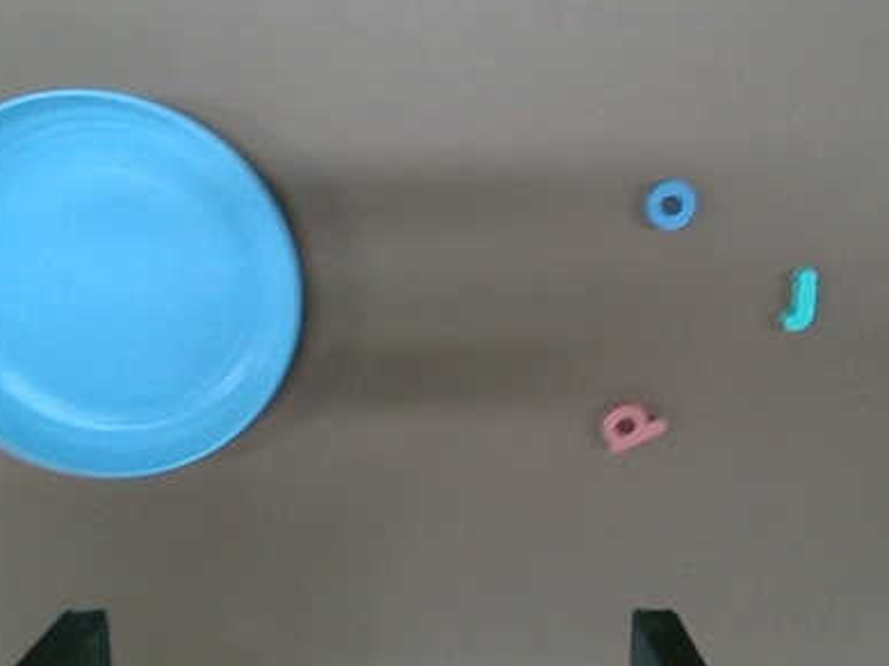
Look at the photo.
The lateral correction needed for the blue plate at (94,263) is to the left.
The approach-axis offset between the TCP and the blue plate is 29 cm.
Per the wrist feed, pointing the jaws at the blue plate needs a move up.
